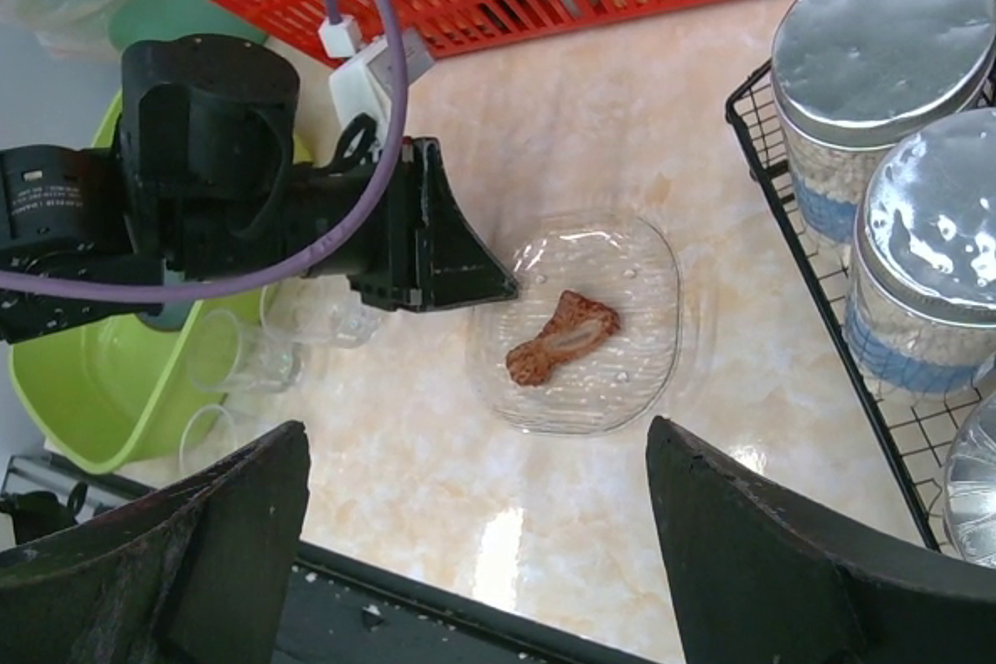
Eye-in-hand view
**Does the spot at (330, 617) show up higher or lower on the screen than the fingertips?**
The spot at (330, 617) is lower in the frame.

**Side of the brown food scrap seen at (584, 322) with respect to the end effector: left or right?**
Going by the photo, right.

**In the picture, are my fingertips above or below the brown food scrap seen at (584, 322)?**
In the picture, the fingertips are below the brown food scrap seen at (584, 322).

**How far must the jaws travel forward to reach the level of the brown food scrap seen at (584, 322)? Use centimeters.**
Around 19.5 cm forward.

